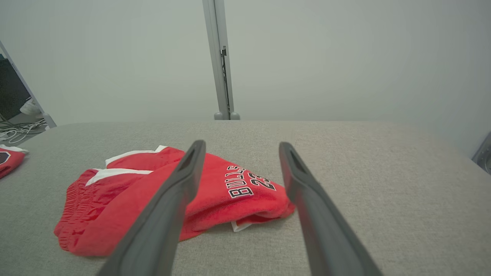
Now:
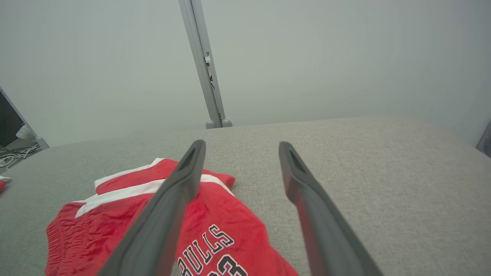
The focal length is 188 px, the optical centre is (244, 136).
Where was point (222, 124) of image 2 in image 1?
[230, 116]
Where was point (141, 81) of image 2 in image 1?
[155, 68]
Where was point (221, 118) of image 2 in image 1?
[230, 110]
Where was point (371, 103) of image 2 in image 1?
[377, 110]
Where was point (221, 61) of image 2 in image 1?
[235, 58]
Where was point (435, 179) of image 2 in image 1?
[433, 183]
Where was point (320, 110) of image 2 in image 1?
[326, 112]
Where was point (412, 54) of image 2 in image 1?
[420, 66]
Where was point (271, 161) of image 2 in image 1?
hidden
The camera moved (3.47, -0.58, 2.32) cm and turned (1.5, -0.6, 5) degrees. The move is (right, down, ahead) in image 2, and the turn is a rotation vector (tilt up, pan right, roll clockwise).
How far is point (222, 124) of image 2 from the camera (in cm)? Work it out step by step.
Match in image 1: (230, 116)
Lens distortion: small
With the camera's turn undone = (230, 116) rotated by (-1.5, 0.6, -5) degrees = (231, 122)
Shift in x = 231 - 222 = 9 px, too small to triangulate
Estimated depth ≈ 77.0 cm
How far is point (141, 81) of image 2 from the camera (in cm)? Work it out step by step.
Match in image 1: (155, 68)
Lens distortion: small
With the camera's turn undone = (155, 68) rotated by (-1.5, 0.6, -5) degrees = (153, 82)
Shift in x = 153 - 141 = 12 px
Pixels from centre = 153 - 244 = -91 px
Depth = (focal length × move right - pixels from centre × move ahead) / shift = (188 × 3.47 - (-91) × 2.32) / 12 = (652.36 - (-211.12)) / 12 = 863.48 / 12 = 72.0 cm
